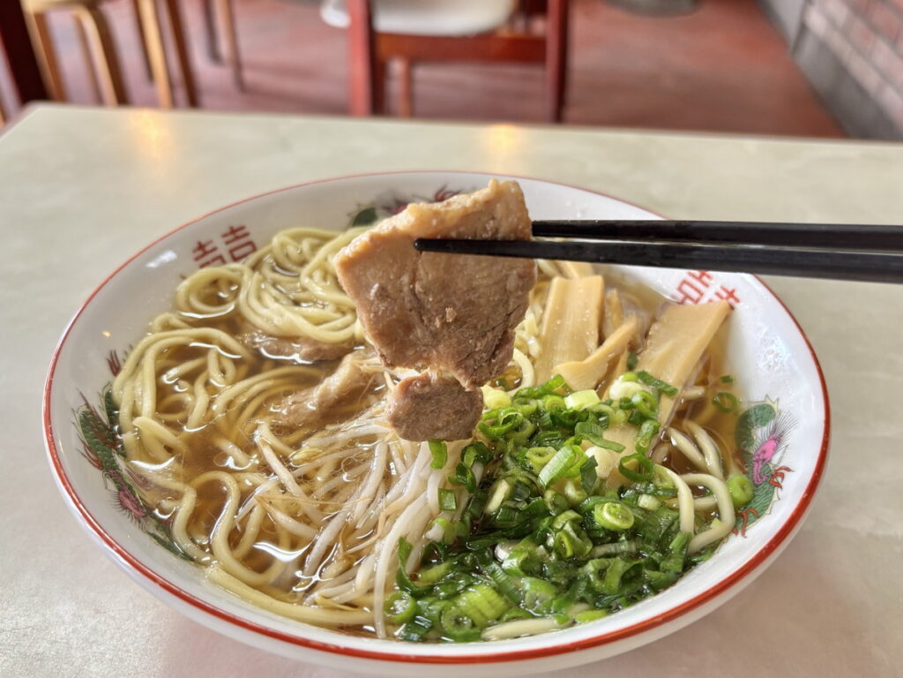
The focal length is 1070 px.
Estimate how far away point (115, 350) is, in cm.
34.3
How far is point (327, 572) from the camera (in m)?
0.30
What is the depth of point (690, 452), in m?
0.33
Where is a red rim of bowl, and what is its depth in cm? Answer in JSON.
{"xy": [421, 658], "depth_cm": 24.3}
